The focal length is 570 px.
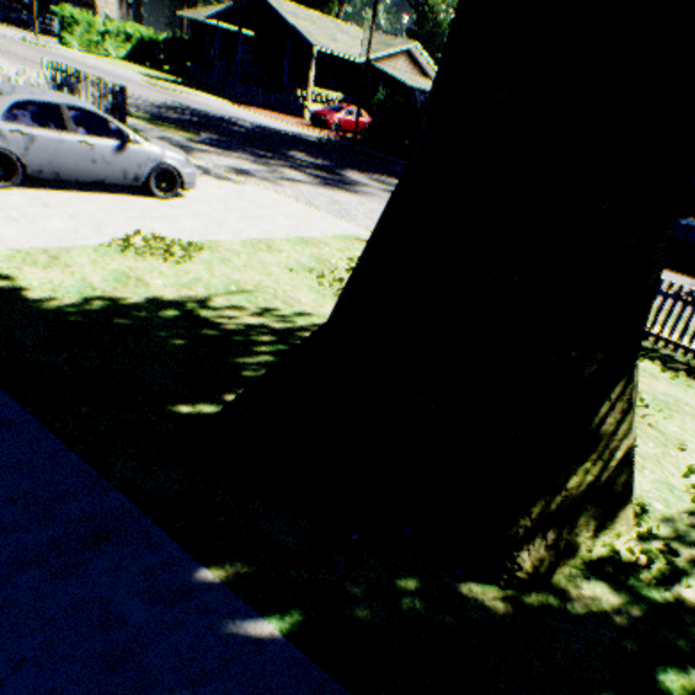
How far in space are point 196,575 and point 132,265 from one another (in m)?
6.57

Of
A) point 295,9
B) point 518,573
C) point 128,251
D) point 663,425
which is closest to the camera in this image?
point 518,573

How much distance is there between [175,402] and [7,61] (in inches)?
1362

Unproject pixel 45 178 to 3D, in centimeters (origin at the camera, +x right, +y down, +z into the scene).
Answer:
(-559, -302, 1225)

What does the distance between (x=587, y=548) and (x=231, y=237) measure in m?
9.41

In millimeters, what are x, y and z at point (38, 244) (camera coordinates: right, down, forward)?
(-4538, -1414, 9551)

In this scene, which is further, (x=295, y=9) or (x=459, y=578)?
(x=295, y=9)

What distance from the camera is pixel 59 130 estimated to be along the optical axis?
12.1m

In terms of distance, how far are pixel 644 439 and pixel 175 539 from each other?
5.94 m

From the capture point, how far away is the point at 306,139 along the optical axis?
32.3m

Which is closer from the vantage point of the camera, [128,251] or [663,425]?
[663,425]

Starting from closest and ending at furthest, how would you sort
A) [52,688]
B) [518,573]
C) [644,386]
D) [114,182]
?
[52,688], [518,573], [644,386], [114,182]

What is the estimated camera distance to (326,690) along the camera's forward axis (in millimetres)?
3199

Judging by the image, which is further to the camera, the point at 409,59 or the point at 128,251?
the point at 409,59

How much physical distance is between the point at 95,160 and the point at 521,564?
11.7 metres

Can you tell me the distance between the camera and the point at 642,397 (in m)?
8.40

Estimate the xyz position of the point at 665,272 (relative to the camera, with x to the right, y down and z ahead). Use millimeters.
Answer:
(11155, -2526, 19214)

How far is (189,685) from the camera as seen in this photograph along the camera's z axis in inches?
124

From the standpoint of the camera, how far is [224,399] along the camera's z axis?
6.23 m

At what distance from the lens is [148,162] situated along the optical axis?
43.3ft

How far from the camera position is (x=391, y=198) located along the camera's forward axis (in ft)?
14.0

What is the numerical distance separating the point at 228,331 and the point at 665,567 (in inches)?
232

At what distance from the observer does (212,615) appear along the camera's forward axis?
362 cm
